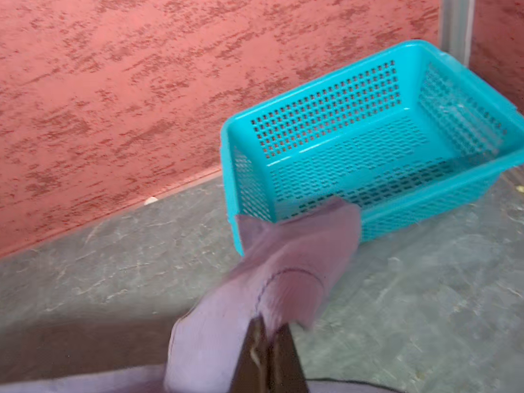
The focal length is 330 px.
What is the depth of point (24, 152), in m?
0.56
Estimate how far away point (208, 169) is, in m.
0.65
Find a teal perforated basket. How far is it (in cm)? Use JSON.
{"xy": [398, 133], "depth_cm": 54.2}
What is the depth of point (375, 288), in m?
0.40
